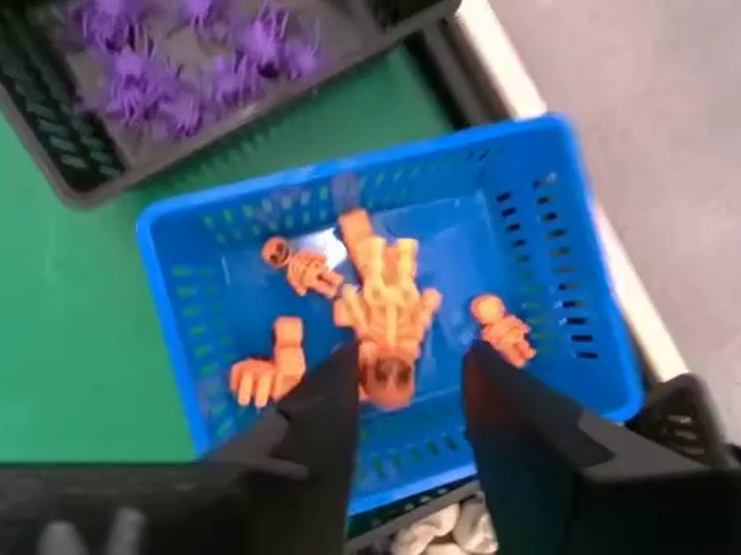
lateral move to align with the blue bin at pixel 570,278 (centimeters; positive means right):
7
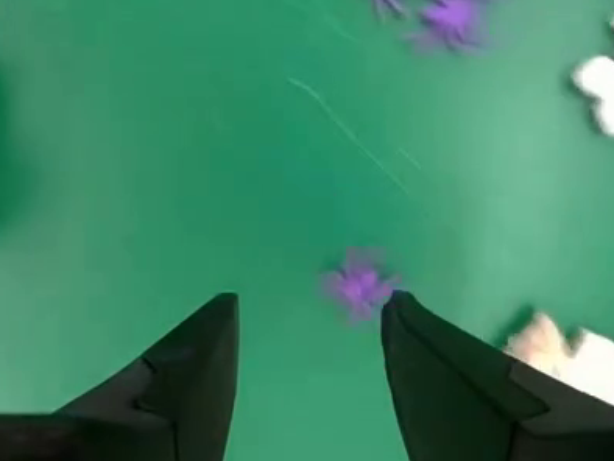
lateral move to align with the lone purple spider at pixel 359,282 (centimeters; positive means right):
3
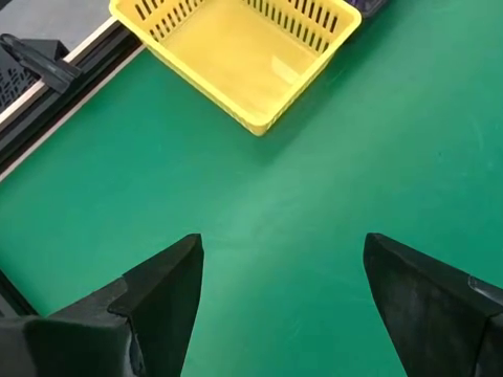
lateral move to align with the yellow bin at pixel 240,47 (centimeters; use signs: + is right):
-2
